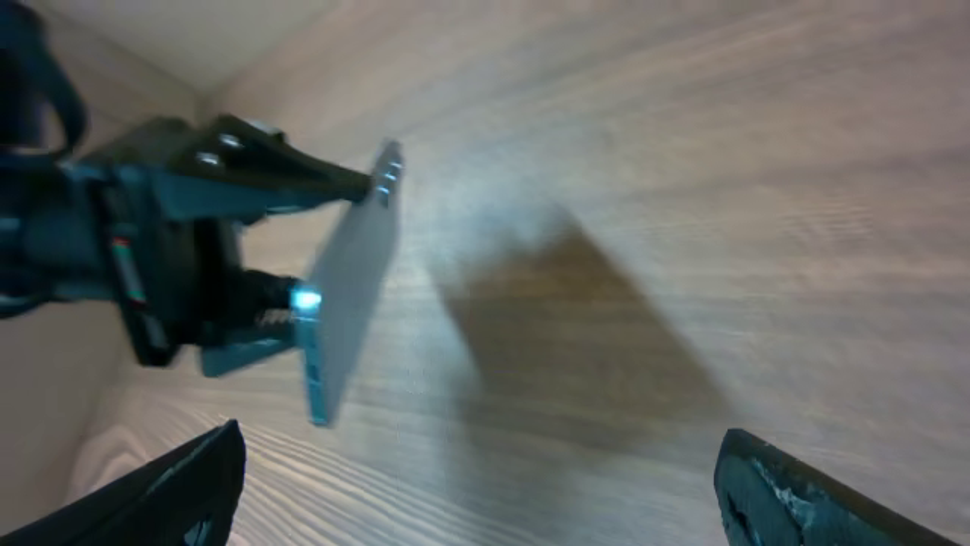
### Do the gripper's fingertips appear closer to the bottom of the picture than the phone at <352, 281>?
Yes.

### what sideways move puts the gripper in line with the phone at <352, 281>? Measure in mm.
51 mm left.

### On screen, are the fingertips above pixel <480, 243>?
No.

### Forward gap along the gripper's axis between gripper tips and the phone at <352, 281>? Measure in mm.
103 mm.

